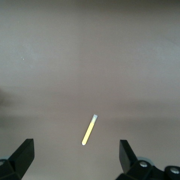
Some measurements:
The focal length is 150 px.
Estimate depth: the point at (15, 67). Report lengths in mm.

approximately 549mm

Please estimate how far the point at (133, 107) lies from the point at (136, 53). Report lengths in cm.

approximately 20.5cm

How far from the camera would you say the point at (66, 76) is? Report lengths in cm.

approximately 55.4cm

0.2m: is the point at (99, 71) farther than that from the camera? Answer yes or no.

yes

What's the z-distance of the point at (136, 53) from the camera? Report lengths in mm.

approximately 546mm

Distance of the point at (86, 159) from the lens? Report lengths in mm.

approximately 588mm

